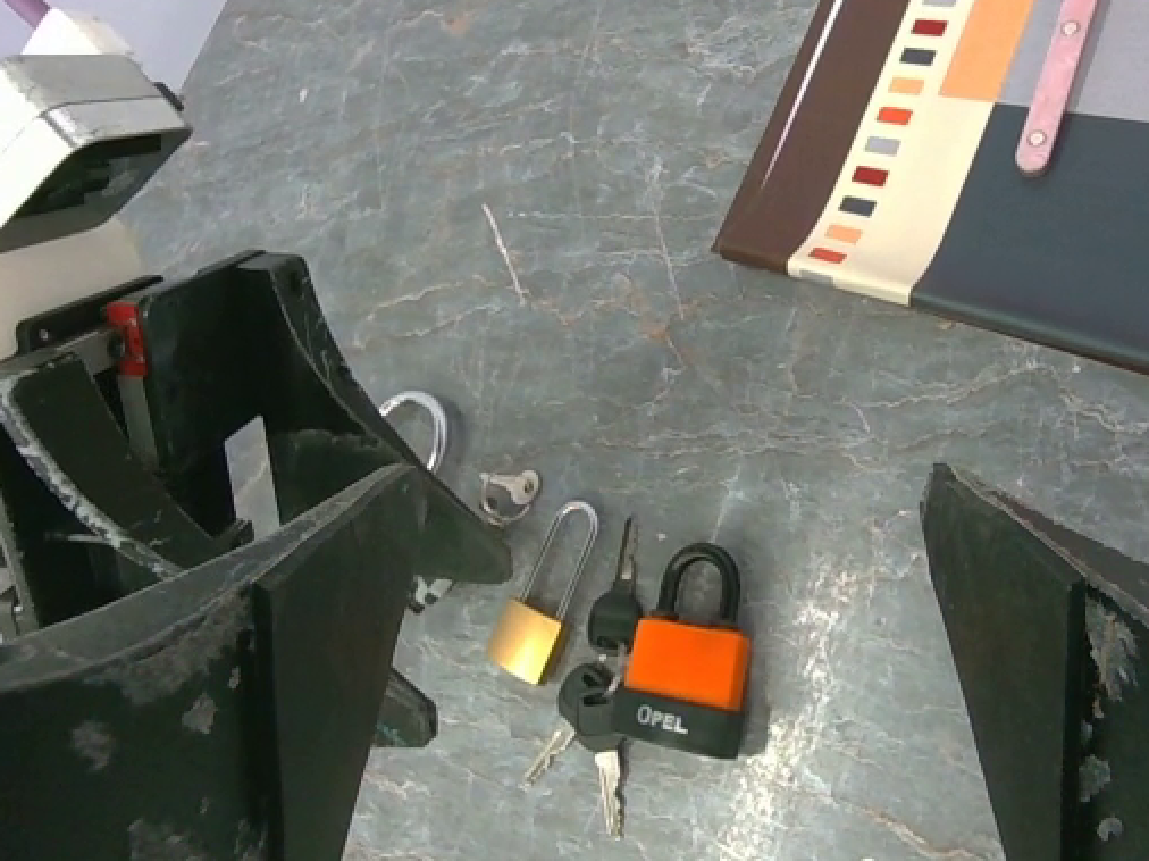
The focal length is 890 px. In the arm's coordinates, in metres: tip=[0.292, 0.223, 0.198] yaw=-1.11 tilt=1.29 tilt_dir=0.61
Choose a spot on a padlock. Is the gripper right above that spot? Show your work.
Padlock: pixel (680, 696)
Spot straight below the gripper: (922, 612)
Error right in the picture ~ -0.081 m
Error up in the picture ~ -0.026 m
Picture right, in the arm's axes = (cos(yaw), sin(yaw)) = (cos(-1.11), sin(-1.11)) = (0.445, -0.896)
Picture up, in the arm's axes = (-sin(yaw), cos(yaw)) = (0.896, 0.445)
Move = error right * picture right + error up * picture up = -0.081 * (0.445, -0.896) + (-0.026) * (0.896, 0.445) = (-0.059, 0.061) m
New position = tip + move = (0.292, 0.223) + (-0.059, 0.061) = (0.233, 0.284) m
Distance to move = sqrt((-0.059)**2 + 0.061**2) = 0.085 m
Lined up (within 0.02 m)? 0.085 >= 0.02, so no
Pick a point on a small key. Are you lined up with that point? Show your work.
Small key: pixel (614, 614)
Spot straight below the gripper: (922, 612)
Error right in the picture ~ -0.119 m
Error up in the picture ~ 0.005 m
Picture right, in the arm's axes = (cos(yaw), sin(yaw)) = (cos(-1.11), sin(-1.11)) = (0.445, -0.896)
Picture up, in the arm's axes = (-sin(yaw), cos(yaw)) = (0.896, 0.445)
Move = error right * picture right + error up * picture up = -0.119 * (0.445, -0.896) + 0.005 * (0.896, 0.445) = (-0.048, 0.109) m
New position = tip + move = (0.292, 0.223) + (-0.048, 0.109) = (0.244, 0.332) m
Distance to move = sqrt((-0.048)**2 + 0.109**2) = 0.119 m
Lined up (within 0.02 m)? 0.119 >= 0.02, so no
